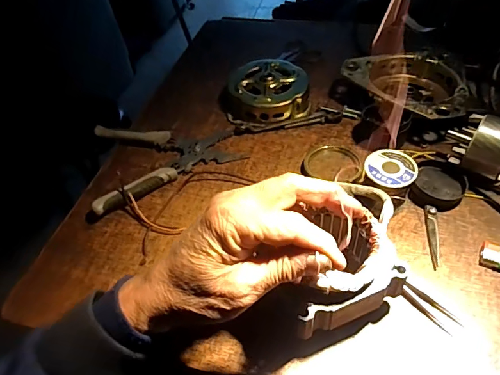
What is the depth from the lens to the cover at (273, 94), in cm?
55.5
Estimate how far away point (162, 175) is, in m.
0.488
